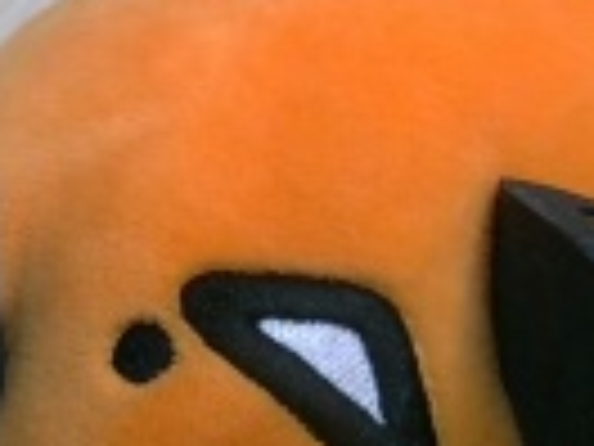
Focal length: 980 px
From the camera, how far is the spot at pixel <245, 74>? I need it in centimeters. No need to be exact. about 9 cm
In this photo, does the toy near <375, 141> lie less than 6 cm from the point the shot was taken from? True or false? false
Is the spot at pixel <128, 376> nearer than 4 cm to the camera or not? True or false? false
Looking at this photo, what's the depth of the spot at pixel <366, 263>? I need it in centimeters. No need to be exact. about 9 cm
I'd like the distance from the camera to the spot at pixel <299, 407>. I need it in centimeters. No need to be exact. about 9 cm
